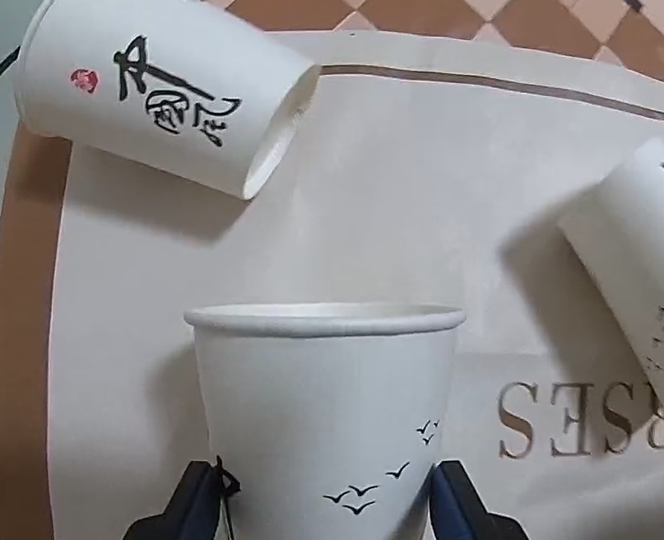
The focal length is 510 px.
How far off is the spot at 378,272 from whoever took this picture? 173 millimeters.
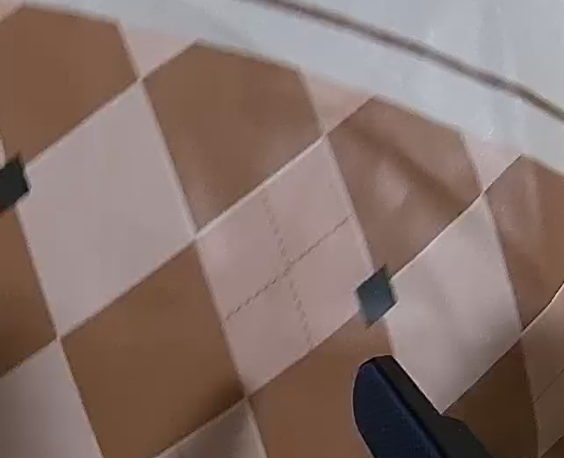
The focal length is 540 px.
How far off is the spot at 470,161 from whoever took this picture? 159 millimeters.
